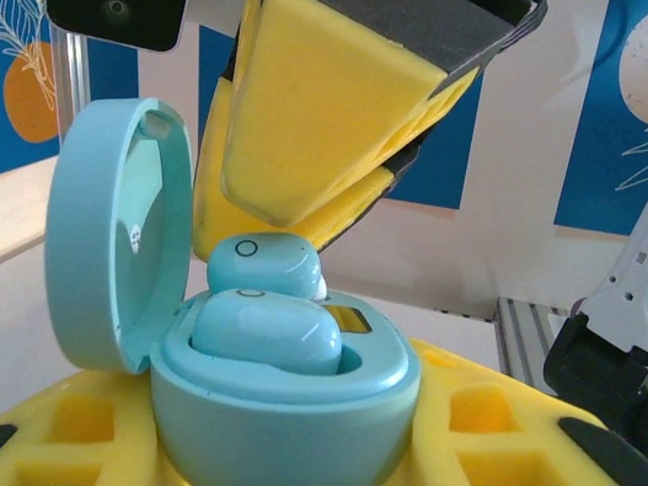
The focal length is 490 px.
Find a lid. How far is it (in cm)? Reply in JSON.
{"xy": [101, 313], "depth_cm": 5.6}
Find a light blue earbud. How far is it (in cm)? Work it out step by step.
Location: (287, 332)
Endpoints: (198, 315), (340, 344)
Span in pixels = √((340 − 198)² + (344 − 315)²) = 145 px
Physical span ≈ 2.0 cm
Distance from the camera = focal length × physical span ÷ span in pixels = 490 × 2.0 ÷ 145 = 6.8 cm
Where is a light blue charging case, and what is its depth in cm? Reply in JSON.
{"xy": [241, 423], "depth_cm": 5.4}
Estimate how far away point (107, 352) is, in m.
0.06
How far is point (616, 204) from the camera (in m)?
0.63
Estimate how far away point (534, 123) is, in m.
0.63
